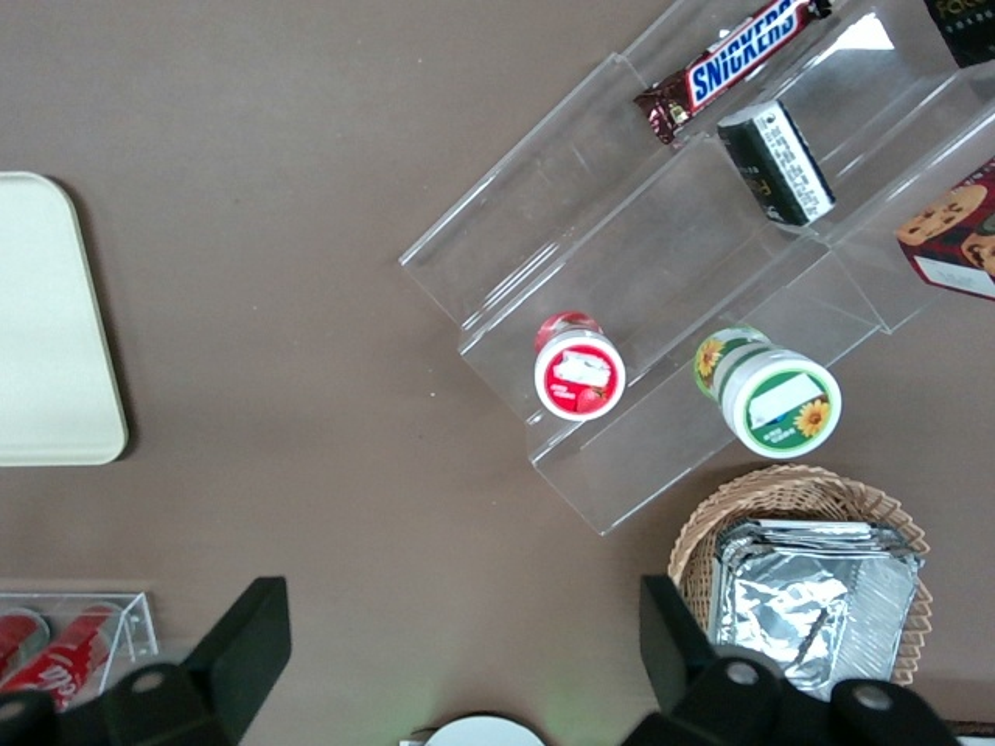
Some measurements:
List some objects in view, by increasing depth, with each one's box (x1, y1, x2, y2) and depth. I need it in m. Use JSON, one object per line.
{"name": "white green-lidded container", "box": [695, 328, 843, 458], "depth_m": 0.300}
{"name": "red cookie box", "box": [896, 157, 995, 300], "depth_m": 0.310}
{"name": "white red-lidded container", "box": [535, 311, 627, 421], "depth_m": 0.364}
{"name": "Snickers chocolate bar", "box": [634, 0, 832, 143], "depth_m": 0.434}
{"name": "clear plastic tray", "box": [403, 0, 995, 533], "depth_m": 0.504}
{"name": "silver foil package", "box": [709, 521, 922, 699], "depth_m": 0.520}
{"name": "red soda can", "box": [0, 603, 121, 712], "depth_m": 0.551}
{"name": "white plastic board", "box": [0, 173, 127, 466], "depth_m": 0.557}
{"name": "wicker basket", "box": [669, 466, 931, 685], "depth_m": 0.558}
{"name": "clear plastic tray", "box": [0, 592, 159, 706], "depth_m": 0.626}

